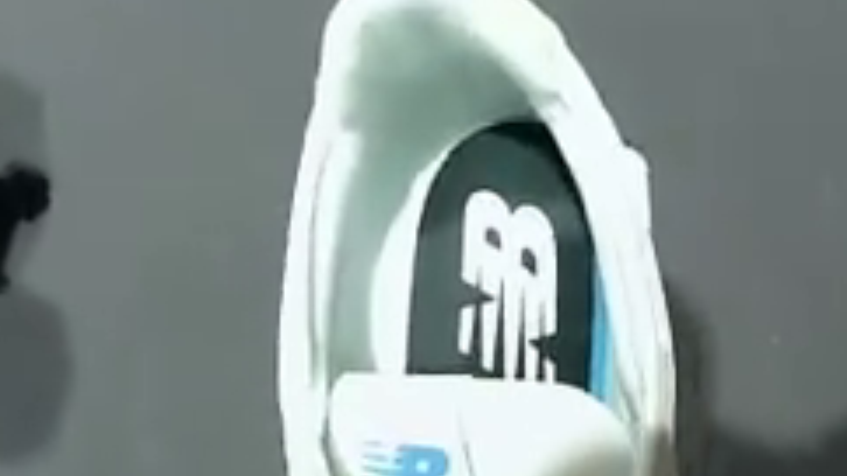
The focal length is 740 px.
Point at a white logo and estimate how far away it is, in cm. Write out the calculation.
Location: (509, 239)
Opposite edges: (468, 283), (555, 287)
Size in the image = sqrt((555 - 468)**2 + (287 - 283)**2) = 87 px
True size ~ 2.4 cm
Distance from the camera = focal length * true size / size in the image = 740 * 2.4 / 87 = 20.4 cm
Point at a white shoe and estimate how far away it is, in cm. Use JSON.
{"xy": [547, 334], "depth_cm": 19.0}
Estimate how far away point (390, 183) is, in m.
0.184
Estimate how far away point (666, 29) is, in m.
0.247
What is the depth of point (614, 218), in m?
0.144
